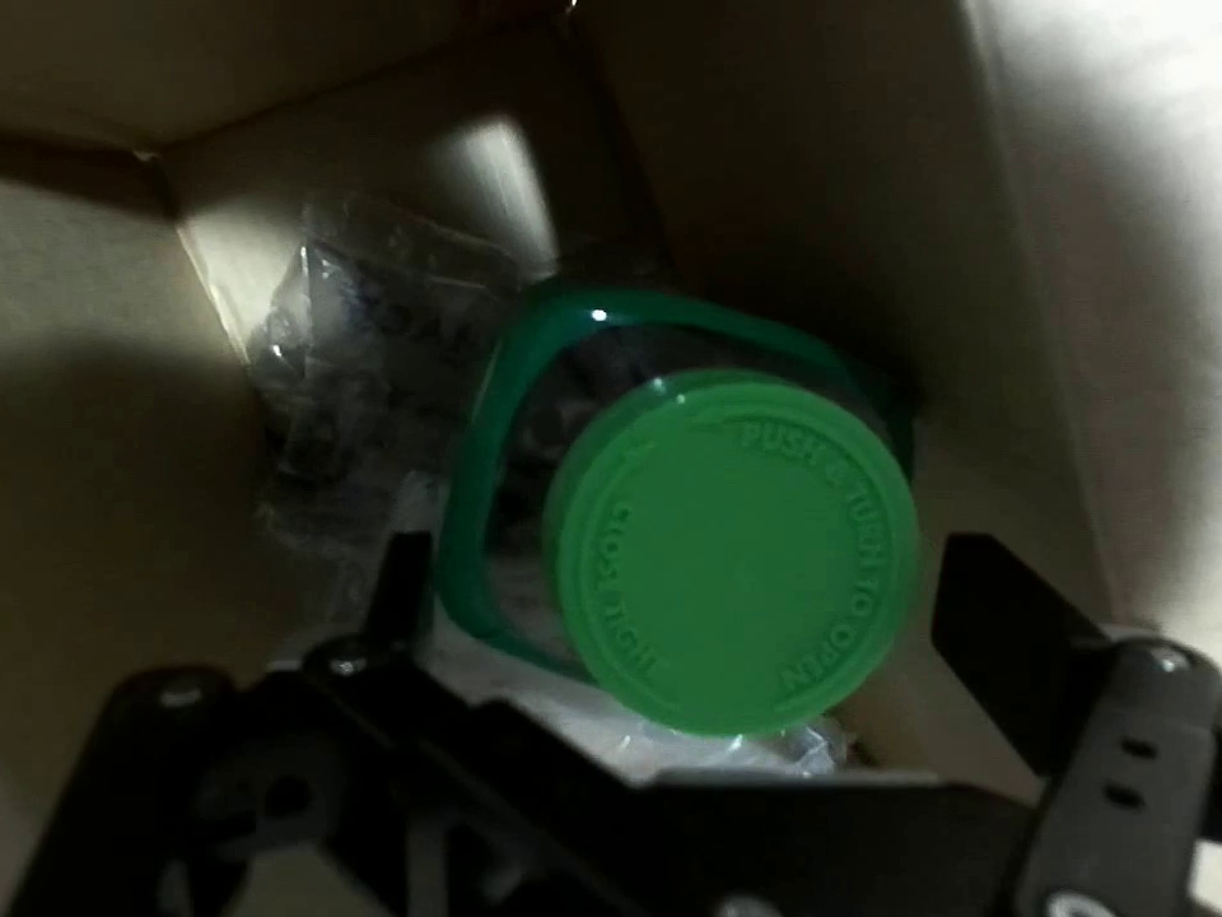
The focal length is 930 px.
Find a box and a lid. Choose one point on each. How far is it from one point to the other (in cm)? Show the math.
Box: pixel (984, 182), depth ≈ 13.3 cm
Lid: pixel (730, 504), depth ≈ 13.9 cm
Offset across the image ≈ 5.8 cm
Depth offset = 13.9 − 13.3 = 0.6 cm
Total distance = √(offset across the image² + depth offset²) = √(5.8² + 0.6²) = 5.8 cm
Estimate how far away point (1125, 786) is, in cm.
8.6
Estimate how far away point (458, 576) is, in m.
0.171
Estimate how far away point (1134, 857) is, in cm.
7.5
